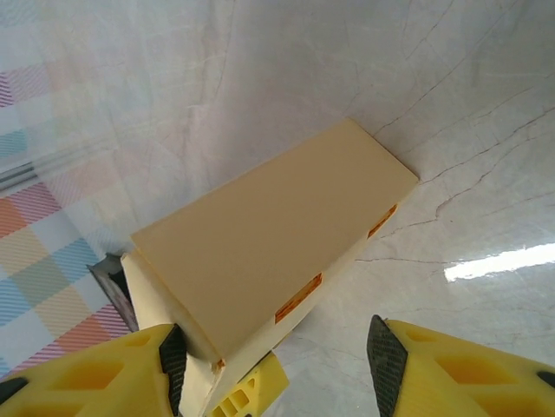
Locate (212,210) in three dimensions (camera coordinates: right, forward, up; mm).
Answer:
(-19, 104, 0)

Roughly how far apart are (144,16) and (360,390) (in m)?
0.29

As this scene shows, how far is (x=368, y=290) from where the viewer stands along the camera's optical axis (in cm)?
19.0

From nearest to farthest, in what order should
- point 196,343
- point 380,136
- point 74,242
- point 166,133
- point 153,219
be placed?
point 196,343, point 380,136, point 166,133, point 153,219, point 74,242

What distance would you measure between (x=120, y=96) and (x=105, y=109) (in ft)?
0.15

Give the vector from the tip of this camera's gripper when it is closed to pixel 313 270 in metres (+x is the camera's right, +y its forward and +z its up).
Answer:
(0.010, 0.007, 0.017)

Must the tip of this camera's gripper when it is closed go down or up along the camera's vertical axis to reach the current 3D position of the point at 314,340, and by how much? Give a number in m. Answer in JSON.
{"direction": "down", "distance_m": 0.067}

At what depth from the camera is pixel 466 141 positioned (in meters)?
0.12

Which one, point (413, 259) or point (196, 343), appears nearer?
point (196, 343)

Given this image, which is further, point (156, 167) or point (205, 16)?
point (156, 167)

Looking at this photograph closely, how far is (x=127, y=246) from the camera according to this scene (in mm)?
532

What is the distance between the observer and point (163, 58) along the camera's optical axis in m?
0.21

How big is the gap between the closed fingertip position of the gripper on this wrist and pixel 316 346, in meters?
0.19

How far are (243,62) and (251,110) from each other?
25mm

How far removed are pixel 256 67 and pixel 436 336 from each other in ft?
0.45

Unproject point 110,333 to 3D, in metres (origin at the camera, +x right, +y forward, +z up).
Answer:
(-0.386, 0.802, -0.292)

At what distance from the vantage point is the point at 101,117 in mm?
335

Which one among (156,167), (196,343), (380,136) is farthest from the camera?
(156,167)

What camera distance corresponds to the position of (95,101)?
32.3 centimetres

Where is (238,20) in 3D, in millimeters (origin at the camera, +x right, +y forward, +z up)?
(-16, 157, 87)

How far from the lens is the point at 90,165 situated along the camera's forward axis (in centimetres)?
44.7

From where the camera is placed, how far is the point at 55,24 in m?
0.30

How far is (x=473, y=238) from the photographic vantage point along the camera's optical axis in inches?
5.18

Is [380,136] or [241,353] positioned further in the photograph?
[380,136]

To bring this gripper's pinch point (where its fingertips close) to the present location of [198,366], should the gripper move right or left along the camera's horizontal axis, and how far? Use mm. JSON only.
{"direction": "left", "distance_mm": 21}

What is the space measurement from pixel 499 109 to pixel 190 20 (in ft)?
0.50

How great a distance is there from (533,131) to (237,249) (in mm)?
95
